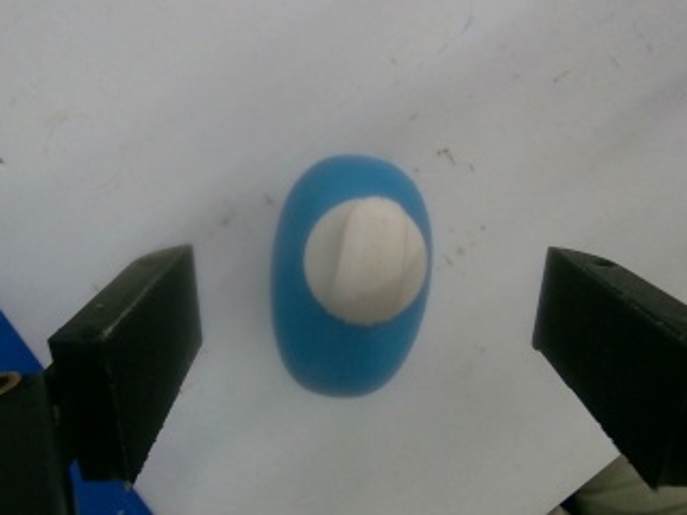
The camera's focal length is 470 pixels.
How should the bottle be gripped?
Gently, by its sides.
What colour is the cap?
The cap is white.
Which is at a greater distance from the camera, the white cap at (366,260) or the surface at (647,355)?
the white cap at (366,260)
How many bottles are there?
There is one bottle.
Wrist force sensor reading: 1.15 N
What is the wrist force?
1.15 N
